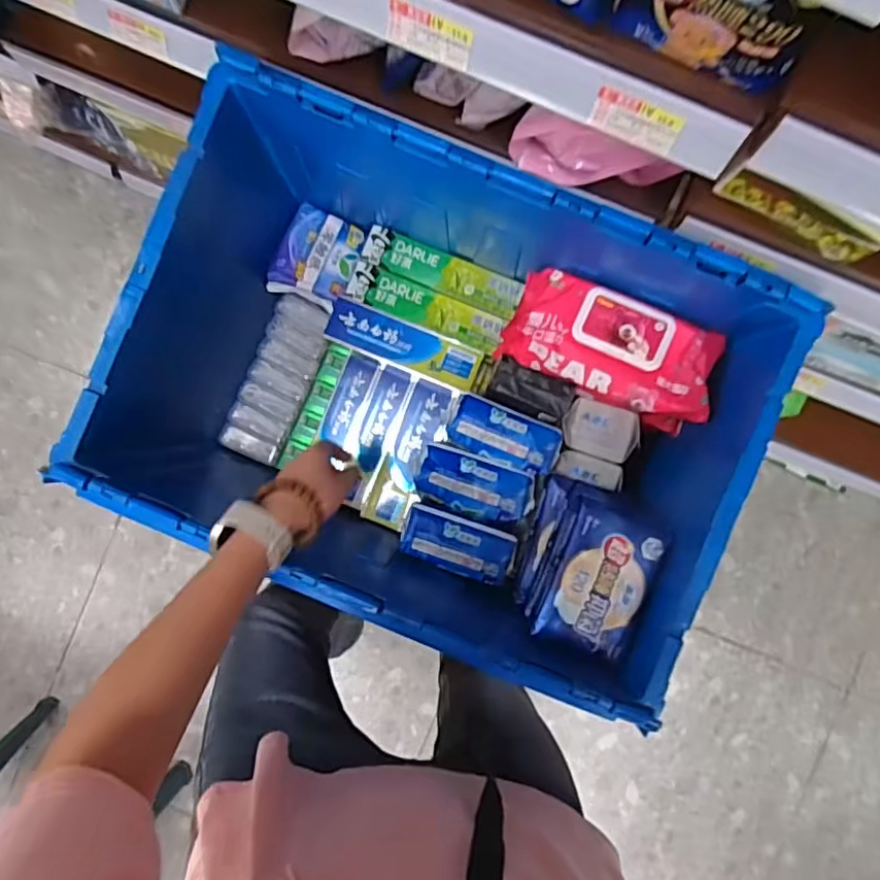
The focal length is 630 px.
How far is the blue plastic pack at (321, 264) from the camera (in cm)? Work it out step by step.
Edges: (310, 204), (271, 292)
Physical size ~ 11.9 cm
Apparent size = sqrt((310 - 271)**2 + (292 - 204)**2) = 96 px
Distance from the camera = focal length * physical size / apparent size = 630 * 11.9 / 96 = 78.1 cm
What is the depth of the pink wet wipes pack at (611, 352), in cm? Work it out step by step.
Edges: (505, 327), (710, 411)
Physical size ~ 23.4 cm
Apparent size = sqrt((710 - 505)**2 + (411 - 327)**2) = 222 px
Distance from the camera = focal length * physical size / apparent size = 630 * 23.4 / 222 = 66.4 cm
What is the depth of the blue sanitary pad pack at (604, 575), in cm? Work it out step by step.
Edges: (612, 498), (552, 639)
Physical size ~ 15.0 cm
Apparent size = sqrt((612 - 552)**2 + (639 - 498)**2) = 153 px
Distance from the camera = focal length * physical size / apparent size = 630 * 15.0 / 153 = 61.8 cm
